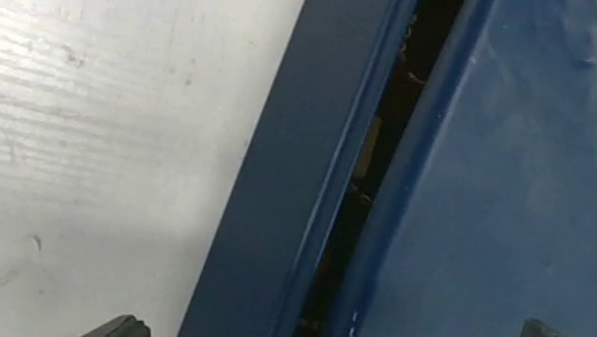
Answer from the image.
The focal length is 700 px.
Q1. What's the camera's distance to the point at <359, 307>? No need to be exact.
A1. ~18 centimeters

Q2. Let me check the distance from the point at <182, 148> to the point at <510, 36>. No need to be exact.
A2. ~11 centimeters

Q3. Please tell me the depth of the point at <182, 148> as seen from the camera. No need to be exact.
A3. ~24 centimeters

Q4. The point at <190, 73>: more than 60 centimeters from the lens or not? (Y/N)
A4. N

